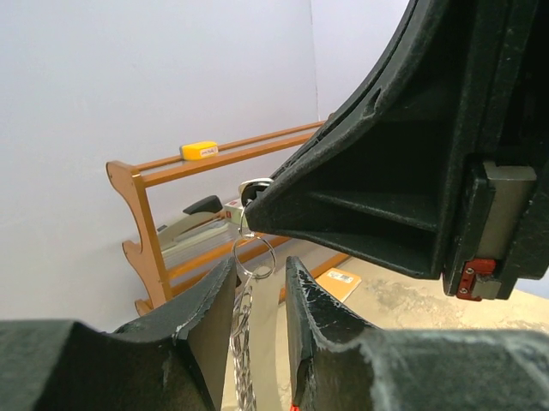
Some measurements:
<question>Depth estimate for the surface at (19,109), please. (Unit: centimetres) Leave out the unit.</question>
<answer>47.0</answer>
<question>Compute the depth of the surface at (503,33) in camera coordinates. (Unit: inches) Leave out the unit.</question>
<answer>2.6</answer>
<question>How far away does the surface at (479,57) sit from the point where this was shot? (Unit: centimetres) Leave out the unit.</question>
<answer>7.0</answer>
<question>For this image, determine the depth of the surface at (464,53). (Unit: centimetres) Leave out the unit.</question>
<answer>7.4</answer>
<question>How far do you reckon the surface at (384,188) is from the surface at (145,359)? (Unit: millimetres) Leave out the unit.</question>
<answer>94</answer>
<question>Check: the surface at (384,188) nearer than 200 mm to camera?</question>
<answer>yes</answer>
